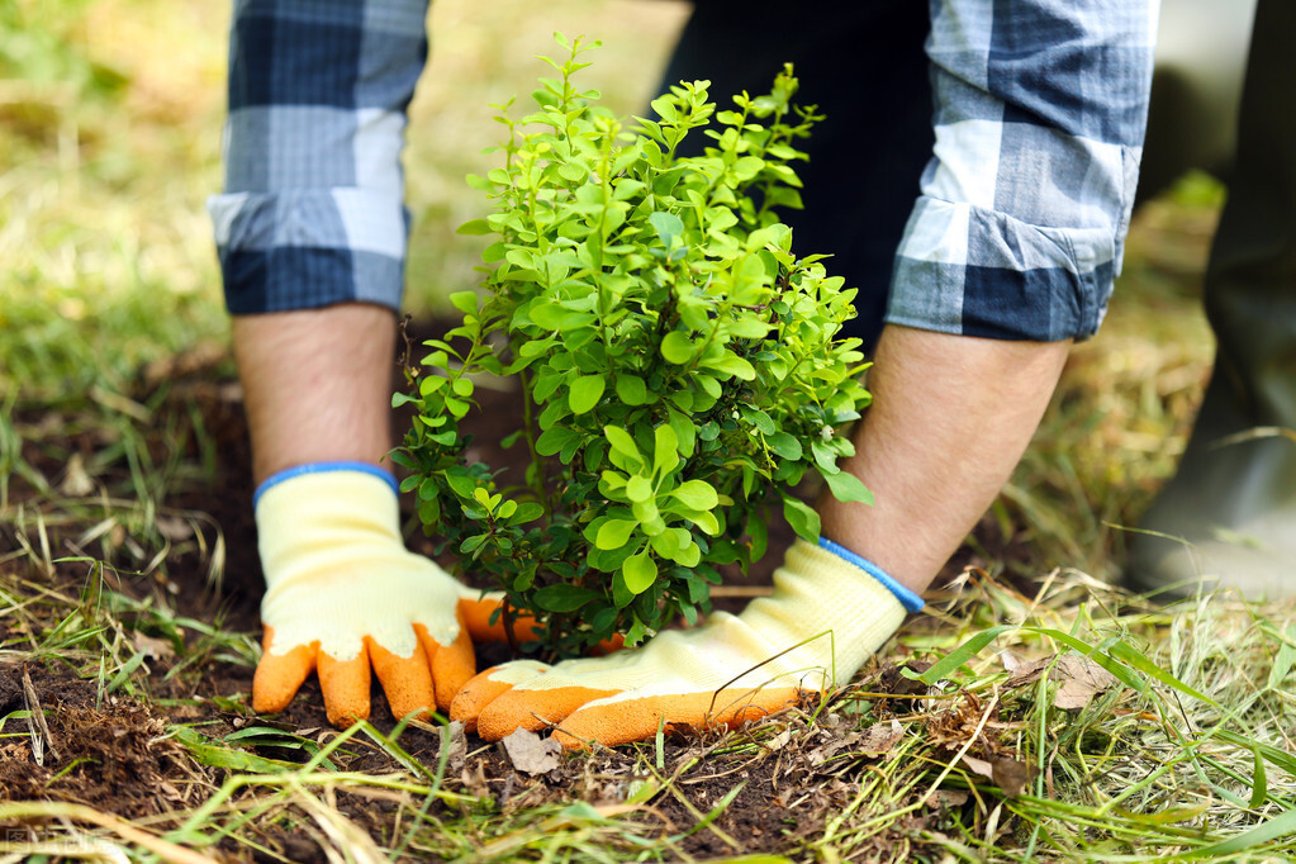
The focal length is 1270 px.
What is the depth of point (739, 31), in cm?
96.8
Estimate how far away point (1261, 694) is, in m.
0.656
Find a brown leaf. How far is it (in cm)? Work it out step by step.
Location: (1068, 678)
Opposite edges: (1010, 675), (1115, 683)
Size in the image = sqrt((1115 - 1010)^2 + (683 - 675)^2) = 105 px
True size ≈ 4.9 cm
Depth = focal length * true size / size in the image = 1270 * 4.9 / 105 = 59.3 cm
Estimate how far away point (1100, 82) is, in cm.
60.7
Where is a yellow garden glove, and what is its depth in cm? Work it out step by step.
Location: (708, 660)
Opposite edges: (470, 727), (917, 598)
Size in the image = sqrt((917 - 470)^2 + (727 - 598)^2) = 465 px
True size ≈ 22.5 cm
Depth = focal length * true size / size in the image = 1270 * 22.5 / 465 = 61.5 cm
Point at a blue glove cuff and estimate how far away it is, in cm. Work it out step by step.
Location: (323, 470)
Opposite edges: (257, 487), (394, 474)
Size in the image = sqrt((394 - 257)^2 + (487 - 474)^2) = 138 px
True size ≈ 7.9 cm
Depth = focal length * true size / size in the image = 1270 * 7.9 / 138 = 72.7 cm
